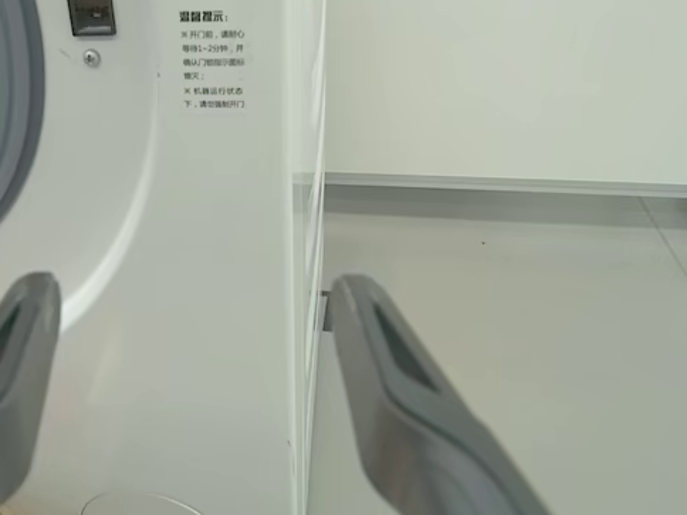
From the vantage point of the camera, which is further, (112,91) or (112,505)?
(112,505)

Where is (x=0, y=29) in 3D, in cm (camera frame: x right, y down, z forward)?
(-15.2, -10.4, 28.6)

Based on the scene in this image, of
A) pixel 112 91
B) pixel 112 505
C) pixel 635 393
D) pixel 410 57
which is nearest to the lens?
pixel 112 91

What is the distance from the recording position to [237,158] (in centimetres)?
31.2

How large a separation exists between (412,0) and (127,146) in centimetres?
58.4

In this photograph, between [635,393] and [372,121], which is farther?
[372,121]

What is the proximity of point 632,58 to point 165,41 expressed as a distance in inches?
28.47

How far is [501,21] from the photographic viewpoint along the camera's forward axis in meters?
0.844

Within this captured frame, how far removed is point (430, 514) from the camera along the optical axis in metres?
0.076

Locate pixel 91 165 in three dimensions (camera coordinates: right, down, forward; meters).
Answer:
(-0.124, -0.046, 0.331)

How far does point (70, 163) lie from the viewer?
0.332 m

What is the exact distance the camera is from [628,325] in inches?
33.75

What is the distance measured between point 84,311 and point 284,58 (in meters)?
0.177

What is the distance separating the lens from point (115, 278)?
0.350 m

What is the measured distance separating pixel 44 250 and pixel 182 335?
0.295ft

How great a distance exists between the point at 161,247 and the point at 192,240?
1.7 cm

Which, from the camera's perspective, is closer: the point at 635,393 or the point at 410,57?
the point at 635,393

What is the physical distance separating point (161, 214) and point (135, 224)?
0.050ft

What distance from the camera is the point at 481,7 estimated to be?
835 millimetres

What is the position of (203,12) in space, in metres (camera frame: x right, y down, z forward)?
(-0.055, -0.099, 0.274)

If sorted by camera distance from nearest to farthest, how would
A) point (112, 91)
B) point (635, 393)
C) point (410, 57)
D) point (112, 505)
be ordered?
point (112, 91)
point (112, 505)
point (635, 393)
point (410, 57)

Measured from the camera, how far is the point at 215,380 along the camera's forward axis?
391 mm

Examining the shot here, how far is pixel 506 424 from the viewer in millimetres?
712
